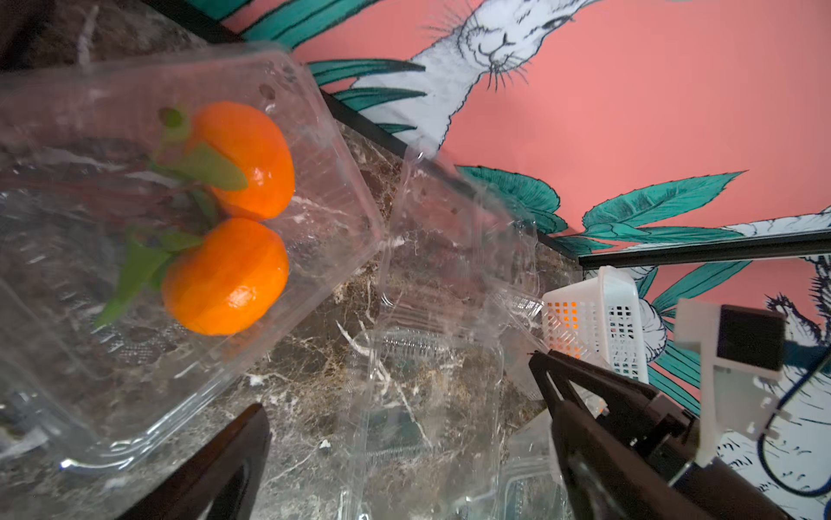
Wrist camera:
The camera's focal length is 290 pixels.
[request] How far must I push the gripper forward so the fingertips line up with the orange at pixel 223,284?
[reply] roughly 0.058 meters
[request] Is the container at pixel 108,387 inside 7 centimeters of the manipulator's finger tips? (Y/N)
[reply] N
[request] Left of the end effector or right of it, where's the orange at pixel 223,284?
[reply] left
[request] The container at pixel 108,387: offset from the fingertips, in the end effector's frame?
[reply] left by 0.155 meters; down by 0.039 meters; forward by 0.043 meters
